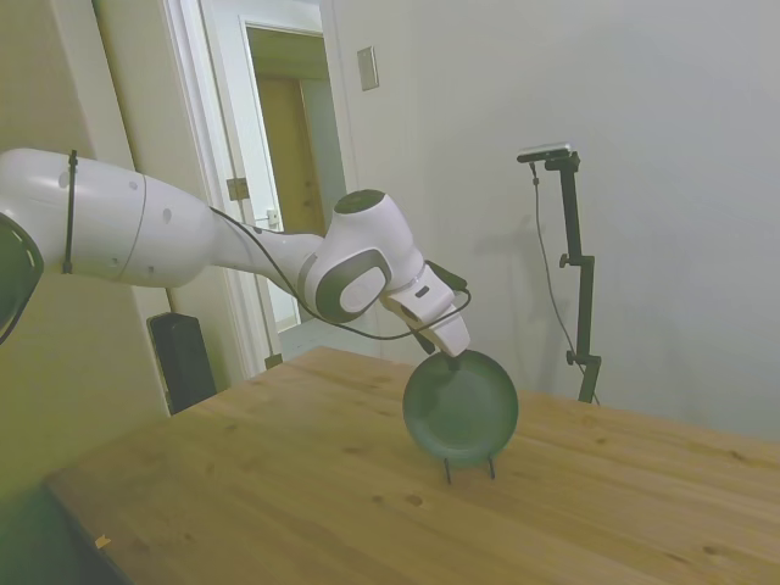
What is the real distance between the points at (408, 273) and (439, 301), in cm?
5.7
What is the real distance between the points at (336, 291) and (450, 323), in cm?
17.4
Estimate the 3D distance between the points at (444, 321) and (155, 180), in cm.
39.1
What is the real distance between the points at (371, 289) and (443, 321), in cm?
11.9
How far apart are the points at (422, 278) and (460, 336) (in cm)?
9.9
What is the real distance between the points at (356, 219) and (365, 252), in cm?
4.2
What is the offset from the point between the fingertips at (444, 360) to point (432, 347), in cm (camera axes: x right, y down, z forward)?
-1.9, -1.9, 2.1
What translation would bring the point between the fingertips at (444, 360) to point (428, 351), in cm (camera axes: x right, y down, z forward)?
-2.6, -1.2, 2.0
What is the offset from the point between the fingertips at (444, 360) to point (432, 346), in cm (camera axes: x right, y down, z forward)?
-1.9, -2.1, 2.0
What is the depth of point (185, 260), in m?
0.470
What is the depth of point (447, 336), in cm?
66.9
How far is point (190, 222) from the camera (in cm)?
46.7
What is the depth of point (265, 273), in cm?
66.7
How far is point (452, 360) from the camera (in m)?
0.770
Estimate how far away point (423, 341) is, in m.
0.835
